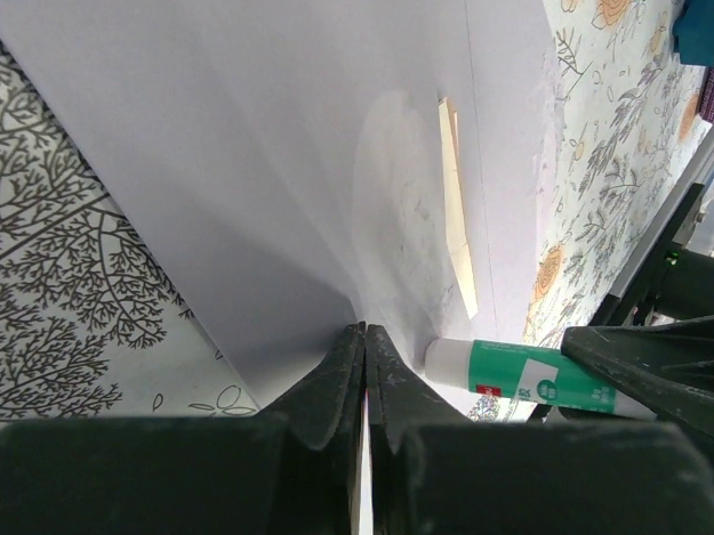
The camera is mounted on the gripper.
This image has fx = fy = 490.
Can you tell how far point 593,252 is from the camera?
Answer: around 30.9 centimeters
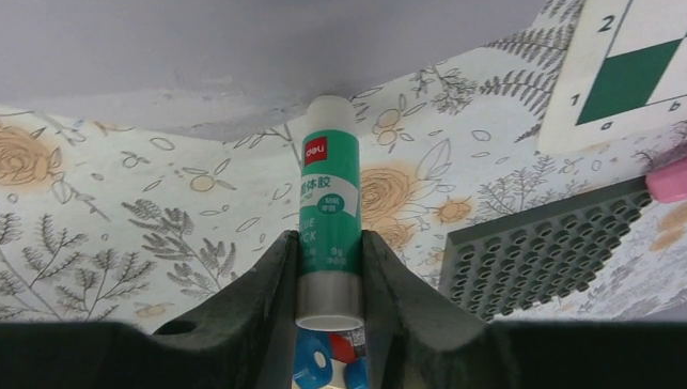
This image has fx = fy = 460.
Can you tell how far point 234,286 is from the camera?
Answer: around 9.5 centimeters
